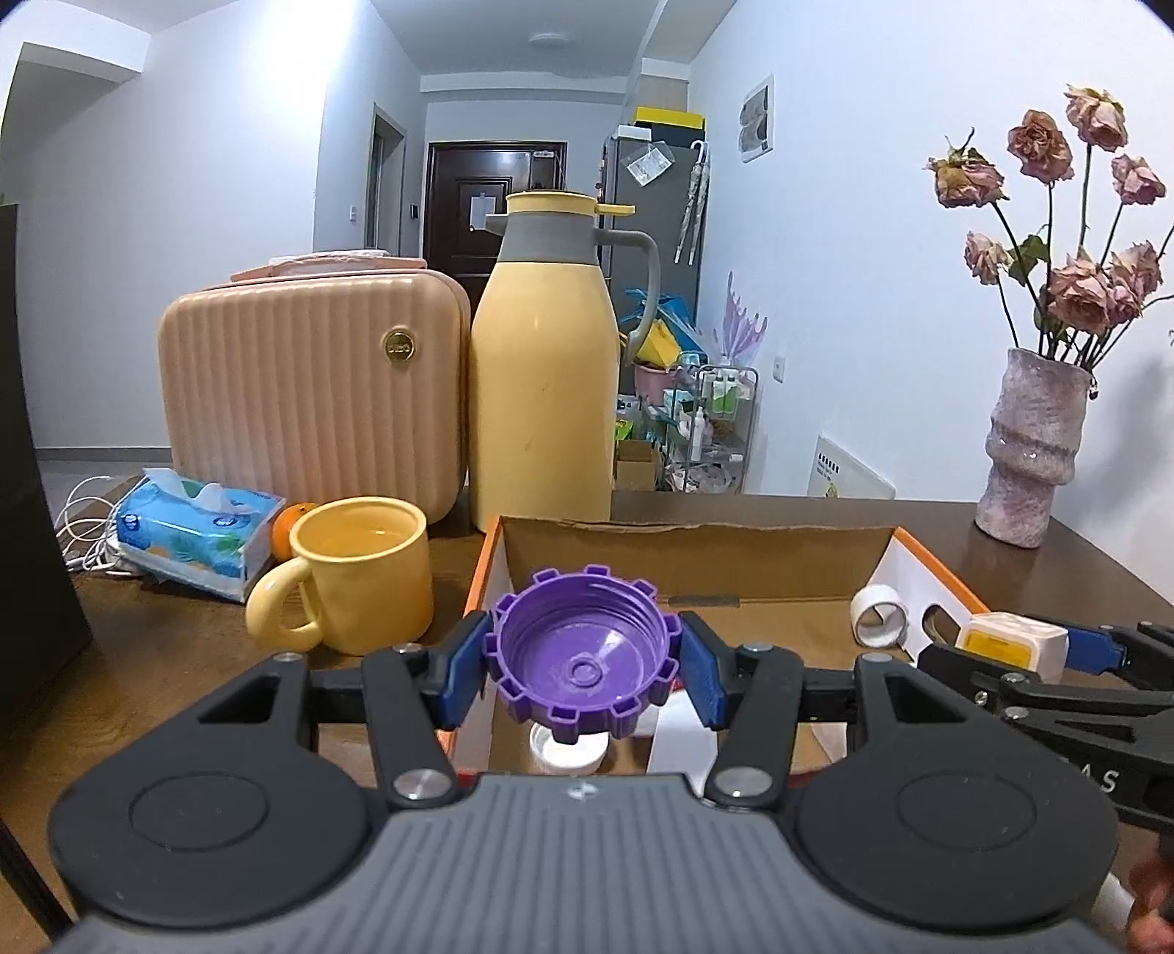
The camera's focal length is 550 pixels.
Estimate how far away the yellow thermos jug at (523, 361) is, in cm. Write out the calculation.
Actual size: about 13.2 cm
Opposite edges: (471, 354), (618, 374)
Size in pixels = sqrt((618 - 471)^2 + (374 - 354)^2) = 148 px
Depth = focal length * actual size / size in pixels = 550 * 13.2 / 148 = 49.1 cm
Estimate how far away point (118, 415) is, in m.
2.400
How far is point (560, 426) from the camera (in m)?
0.471
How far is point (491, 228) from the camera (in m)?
0.443
